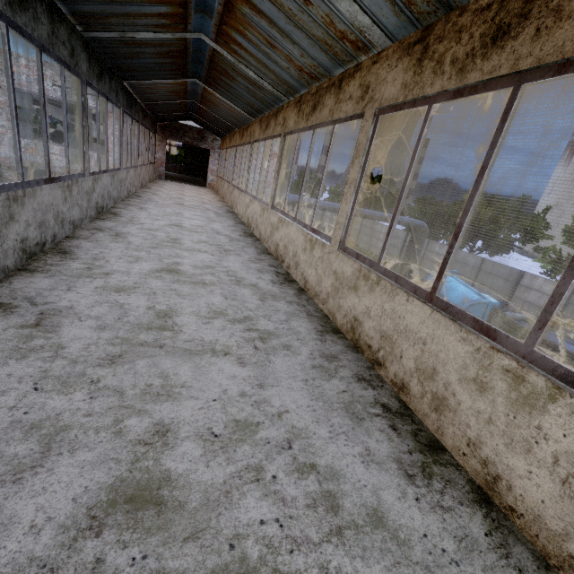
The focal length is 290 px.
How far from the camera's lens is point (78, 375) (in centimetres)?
191

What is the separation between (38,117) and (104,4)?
50747 millimetres

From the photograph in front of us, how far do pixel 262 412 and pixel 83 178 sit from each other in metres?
5.29

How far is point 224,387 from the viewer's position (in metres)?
2.08

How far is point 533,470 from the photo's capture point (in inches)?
59.0

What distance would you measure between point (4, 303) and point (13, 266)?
32.2 inches

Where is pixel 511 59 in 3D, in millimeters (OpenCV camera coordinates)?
(1368, -1385, 1748)

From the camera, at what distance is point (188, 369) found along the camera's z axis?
217 cm

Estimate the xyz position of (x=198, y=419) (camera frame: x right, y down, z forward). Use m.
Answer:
(-0.55, 0.82, 1.78)

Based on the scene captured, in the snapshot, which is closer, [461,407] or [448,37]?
[461,407]

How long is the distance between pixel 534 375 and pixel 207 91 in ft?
32.2

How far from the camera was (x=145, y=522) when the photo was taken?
123cm

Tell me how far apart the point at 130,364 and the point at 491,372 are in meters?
2.41

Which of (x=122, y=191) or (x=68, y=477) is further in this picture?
(x=122, y=191)

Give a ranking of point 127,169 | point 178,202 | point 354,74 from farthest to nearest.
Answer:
point 178,202, point 127,169, point 354,74

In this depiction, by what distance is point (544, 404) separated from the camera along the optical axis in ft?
4.83

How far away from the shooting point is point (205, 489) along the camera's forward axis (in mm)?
1405

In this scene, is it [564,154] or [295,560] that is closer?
[295,560]

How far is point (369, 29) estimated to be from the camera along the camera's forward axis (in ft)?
9.14

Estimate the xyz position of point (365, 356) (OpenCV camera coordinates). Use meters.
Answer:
(0.78, 0.69, 2.86)

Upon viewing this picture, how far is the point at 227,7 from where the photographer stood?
3732 mm

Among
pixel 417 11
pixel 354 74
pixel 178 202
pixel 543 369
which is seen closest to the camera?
pixel 543 369

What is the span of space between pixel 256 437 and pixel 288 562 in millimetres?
623
